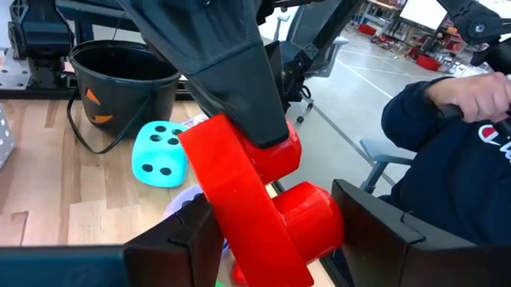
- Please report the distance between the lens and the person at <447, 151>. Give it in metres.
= 0.537
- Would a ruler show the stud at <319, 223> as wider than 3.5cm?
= no
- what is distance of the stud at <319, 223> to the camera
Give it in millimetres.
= 84
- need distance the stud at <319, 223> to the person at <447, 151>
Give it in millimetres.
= 591
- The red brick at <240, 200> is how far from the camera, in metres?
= 0.082
